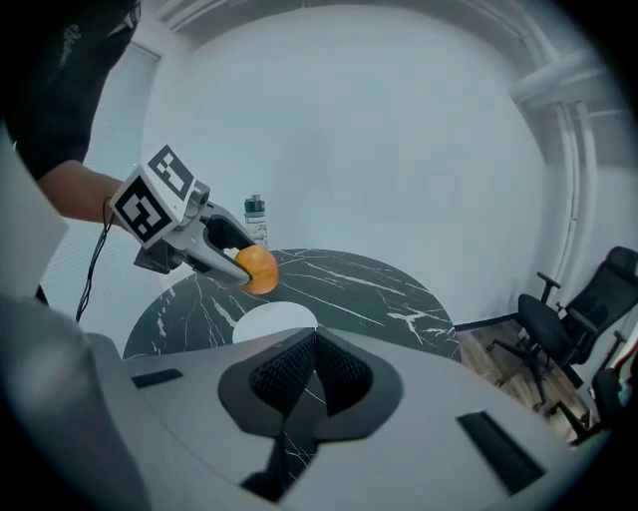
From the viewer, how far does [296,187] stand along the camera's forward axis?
29.88 inches

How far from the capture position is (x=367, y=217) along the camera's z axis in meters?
0.765

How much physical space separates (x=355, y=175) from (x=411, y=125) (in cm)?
43.2

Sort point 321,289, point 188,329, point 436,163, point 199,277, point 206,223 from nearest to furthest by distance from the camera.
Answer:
point 206,223 → point 188,329 → point 321,289 → point 199,277 → point 436,163

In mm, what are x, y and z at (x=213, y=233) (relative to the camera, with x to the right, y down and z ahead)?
(-169, -33, 210)

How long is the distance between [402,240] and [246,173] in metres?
0.963

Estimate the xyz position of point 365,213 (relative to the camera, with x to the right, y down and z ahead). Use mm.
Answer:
(241, -216, 760)

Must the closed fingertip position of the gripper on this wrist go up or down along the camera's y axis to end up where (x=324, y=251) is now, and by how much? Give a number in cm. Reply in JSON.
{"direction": "up", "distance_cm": 6.7}

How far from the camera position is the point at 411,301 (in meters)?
0.332

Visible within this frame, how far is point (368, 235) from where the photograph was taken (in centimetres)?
79.3

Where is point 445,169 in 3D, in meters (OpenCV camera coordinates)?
(0.689, -0.466, 0.619)

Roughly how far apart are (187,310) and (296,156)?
31.76 inches

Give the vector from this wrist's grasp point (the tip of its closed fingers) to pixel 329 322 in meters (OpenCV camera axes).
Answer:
(0.026, 0.085, 0.179)

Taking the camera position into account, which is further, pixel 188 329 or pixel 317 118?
pixel 317 118

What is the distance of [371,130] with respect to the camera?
24.50 inches

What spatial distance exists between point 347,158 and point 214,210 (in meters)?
0.713

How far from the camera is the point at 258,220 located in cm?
49.3

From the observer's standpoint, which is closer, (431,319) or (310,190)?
(431,319)

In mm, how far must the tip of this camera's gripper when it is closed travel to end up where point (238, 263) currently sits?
143

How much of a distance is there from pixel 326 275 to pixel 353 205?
1.489ft

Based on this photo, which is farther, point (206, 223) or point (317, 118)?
point (317, 118)

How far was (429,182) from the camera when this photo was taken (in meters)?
0.660

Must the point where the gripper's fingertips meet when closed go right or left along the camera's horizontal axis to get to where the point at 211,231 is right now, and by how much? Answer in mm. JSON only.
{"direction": "left", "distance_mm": 160}

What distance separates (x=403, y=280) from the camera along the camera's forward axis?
42.9 cm

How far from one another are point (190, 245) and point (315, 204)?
698 mm

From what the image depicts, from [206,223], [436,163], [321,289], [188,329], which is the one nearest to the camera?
[206,223]

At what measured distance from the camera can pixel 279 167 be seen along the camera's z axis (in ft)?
2.408
